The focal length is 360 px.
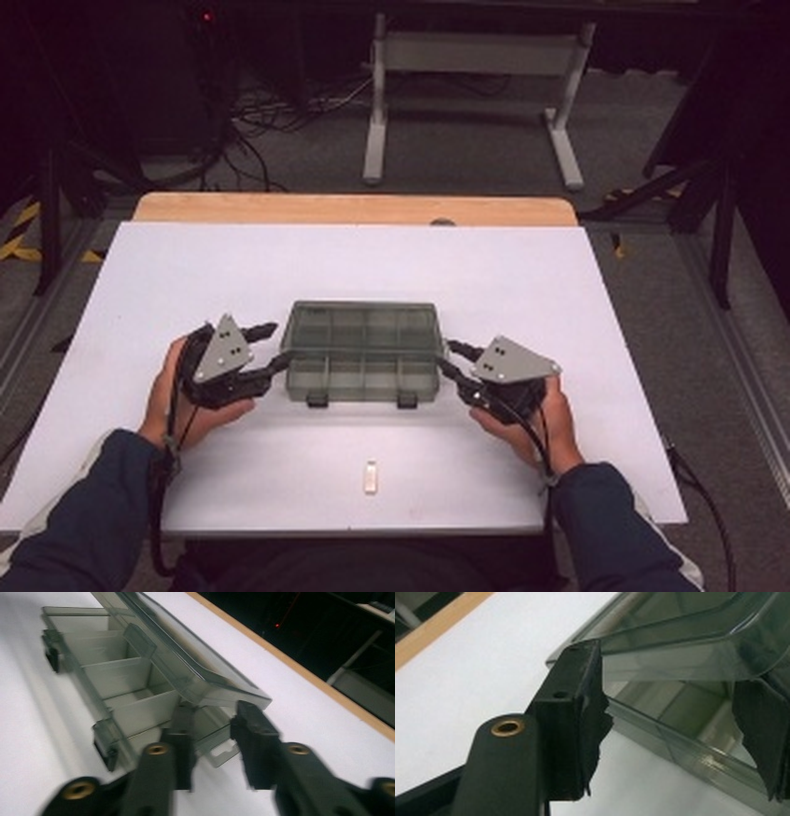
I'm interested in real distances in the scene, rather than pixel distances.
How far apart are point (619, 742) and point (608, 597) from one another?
145 millimetres

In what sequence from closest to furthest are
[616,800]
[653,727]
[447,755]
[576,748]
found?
[576,748], [653,727], [616,800], [447,755]

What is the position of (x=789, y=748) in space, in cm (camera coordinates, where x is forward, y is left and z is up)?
(7.2, -4.2, -1.0)

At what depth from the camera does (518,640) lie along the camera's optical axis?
0.301 meters

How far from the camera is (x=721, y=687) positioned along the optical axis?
0.604ft

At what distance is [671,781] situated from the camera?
17.0cm

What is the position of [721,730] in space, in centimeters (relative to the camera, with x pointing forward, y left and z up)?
(17.4, -6.4, -1.3)

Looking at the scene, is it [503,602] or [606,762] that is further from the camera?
[503,602]

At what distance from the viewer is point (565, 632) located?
11.19 inches

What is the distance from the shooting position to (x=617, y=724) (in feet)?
0.623

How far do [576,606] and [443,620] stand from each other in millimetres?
191

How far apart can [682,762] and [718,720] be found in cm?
3.2

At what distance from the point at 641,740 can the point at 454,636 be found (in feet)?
0.783

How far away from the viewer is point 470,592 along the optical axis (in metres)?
0.449

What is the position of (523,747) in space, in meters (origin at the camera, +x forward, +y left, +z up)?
(0.071, 0.013, -0.008)

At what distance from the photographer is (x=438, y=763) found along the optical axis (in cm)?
24.5

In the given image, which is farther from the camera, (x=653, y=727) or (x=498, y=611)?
(x=498, y=611)

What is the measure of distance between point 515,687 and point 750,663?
0.671ft

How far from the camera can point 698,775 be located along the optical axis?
16.3cm

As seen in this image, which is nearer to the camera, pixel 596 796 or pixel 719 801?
pixel 719 801

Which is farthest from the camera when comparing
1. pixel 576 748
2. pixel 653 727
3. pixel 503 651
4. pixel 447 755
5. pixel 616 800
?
pixel 503 651

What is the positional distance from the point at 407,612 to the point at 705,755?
5.310 feet

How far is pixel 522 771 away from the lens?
64mm
